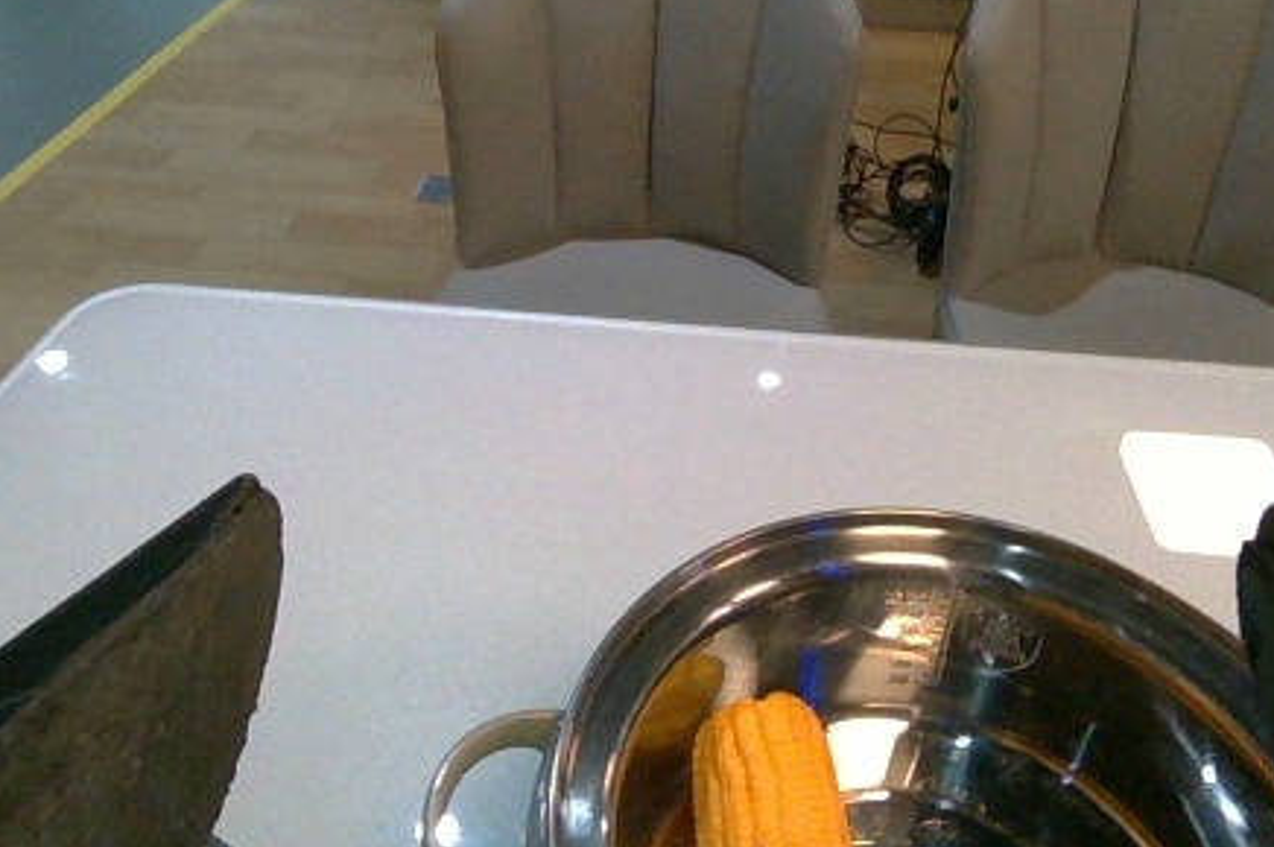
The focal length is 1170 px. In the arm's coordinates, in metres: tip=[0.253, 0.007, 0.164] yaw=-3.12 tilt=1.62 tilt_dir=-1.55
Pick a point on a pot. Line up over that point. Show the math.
Pot: at (1003, 573)
Going straight down, the gripper lands: below the image
Error right in the image: about 0.122 m
Error up in the image: about 0.230 m
Image right, in the arm's axes = (cos(yaw), sin(yaw)) = (cos(-3.12), sin(-3.12)) = (-1.000, -0.022)
Image up, in the arm's axes = (-sin(yaw), cos(yaw)) = (0.022, -1.000)
Move = error right * image right + error up * image up = 0.122 * (-1.000, -0.022) + 0.230 * (0.022, -1.000) = (-0.117, -0.233) m
Goal = tip + move = (0.253, 0.007) + (-0.117, -0.233) = (0.136, -0.226) m
Length of the move = sqrt((-0.117)^2 + (-0.233)^2) = 0.261 m
Lined up to begin with (within 0.02 m)? 0.261 >= 0.02, so no
